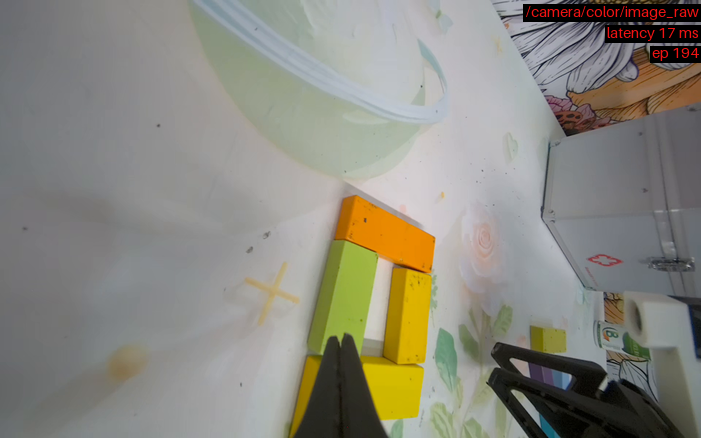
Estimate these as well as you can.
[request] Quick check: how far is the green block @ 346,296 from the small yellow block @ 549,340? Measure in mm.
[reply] About 342 mm.
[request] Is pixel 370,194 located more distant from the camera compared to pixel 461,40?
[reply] No.
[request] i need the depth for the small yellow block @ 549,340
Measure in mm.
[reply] About 323 mm.
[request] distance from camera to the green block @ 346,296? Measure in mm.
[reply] About 144 mm.
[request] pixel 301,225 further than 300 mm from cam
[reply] No.
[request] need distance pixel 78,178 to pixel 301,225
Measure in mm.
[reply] About 95 mm.
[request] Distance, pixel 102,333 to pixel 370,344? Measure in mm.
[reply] About 141 mm.
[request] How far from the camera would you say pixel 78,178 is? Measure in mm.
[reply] About 95 mm.
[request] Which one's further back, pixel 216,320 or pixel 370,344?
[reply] Pixel 370,344.
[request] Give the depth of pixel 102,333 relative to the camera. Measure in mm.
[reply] About 95 mm.
